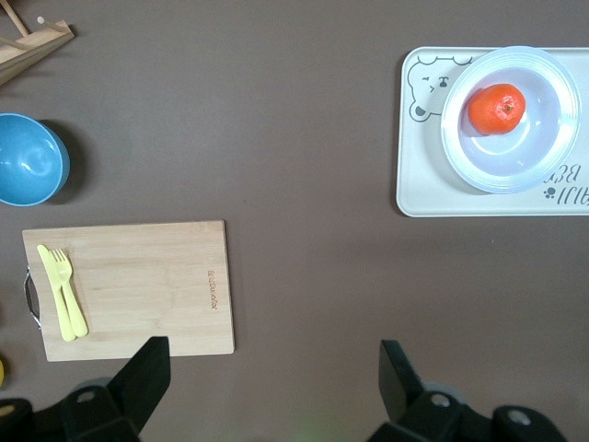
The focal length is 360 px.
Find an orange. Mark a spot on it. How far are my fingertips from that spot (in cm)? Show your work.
Where the fingertips would meet: at (274, 359), depth: about 16.4 cm
Orange: at (497, 109), depth: about 51.7 cm
Forward = object depth - fingertip depth = 51.7 - 16.4 = 35.3 cm
Right of the fingertips: about 30.3 cm
Down from the fingertips: about -23.2 cm
Distance = sqrt(forward^2 + right^2 + down^2) = sqrt(35.3^2 + 30.3^2 + (-23.2)^2) = 52.0 cm
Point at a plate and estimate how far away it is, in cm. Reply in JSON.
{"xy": [542, 139], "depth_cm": 58.3}
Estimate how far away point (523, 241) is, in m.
0.61
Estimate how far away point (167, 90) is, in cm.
55.2
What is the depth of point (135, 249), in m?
0.59
